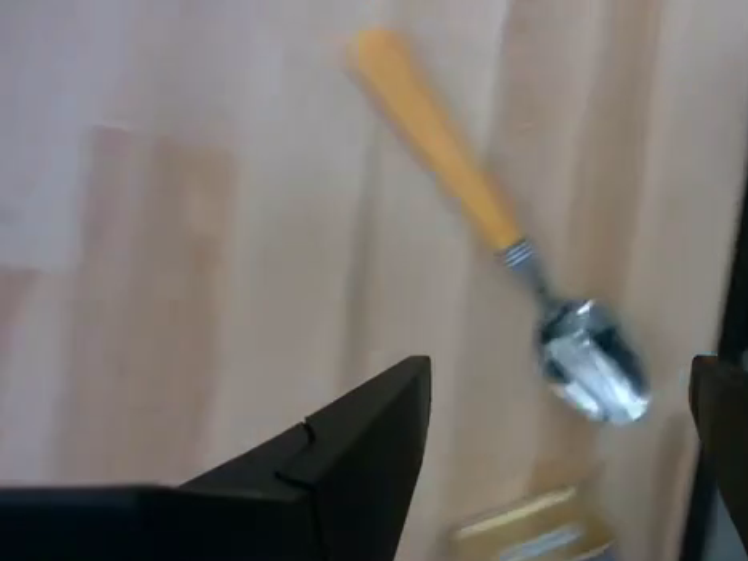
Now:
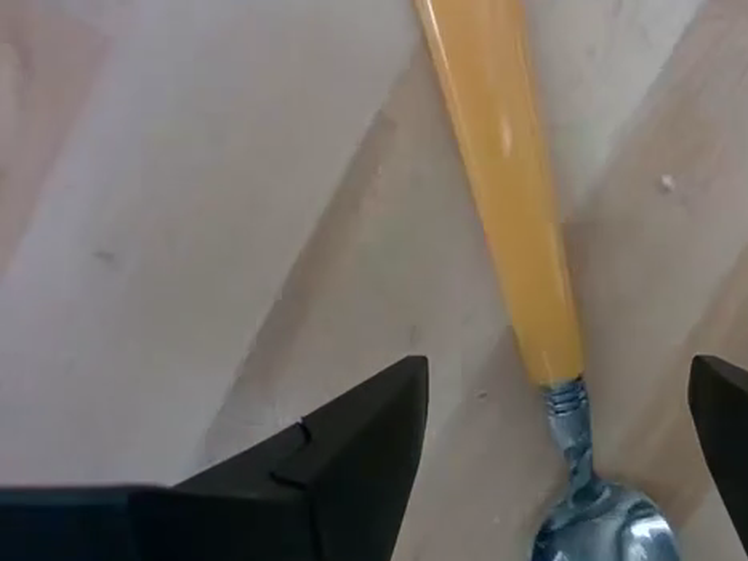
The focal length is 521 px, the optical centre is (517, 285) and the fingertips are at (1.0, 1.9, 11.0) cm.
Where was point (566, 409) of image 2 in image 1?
[521, 261]
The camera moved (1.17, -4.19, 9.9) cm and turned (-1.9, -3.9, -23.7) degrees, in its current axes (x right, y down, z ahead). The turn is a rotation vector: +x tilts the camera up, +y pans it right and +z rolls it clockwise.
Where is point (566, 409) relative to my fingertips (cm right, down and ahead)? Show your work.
Match in image 1: (521, 261)
Lens distortion: small
With the camera's turn undone = (521, 261) rotated by (1.9, 3.9, 23.7) degrees = (568, 255)
Disparity in y = 255 − 409 = -154 px
Pixels from centre = 255 − 285 = -30 px
Depth = (focal length × move down − pixels from centre × move ahead) ÷ disparity = (521 × (-4.19) − (-30) × 9.9) ÷ (-154) = (-2182.99 − (-297)) ÷ (-154) = -1885.99 ÷ (-154) = 12.2 cm
Right of the camera = (x − centre x) × depth ÷ focal length = (566 − 517) × 12.2 ÷ 521 = 1.1 cm
Down from the camera = (y − centre y) × depth ÷ focal length = (409 − 285) × 12.2 ÷ 521 = 2.9 cm
From the fingertips = (right, down, depth) − fingertips = (1.1, 2.9, 12.2) − (1.0, 1.9, 11.0) = (0.1, 1.0, 1.2) cm
Between the fingers? maybe
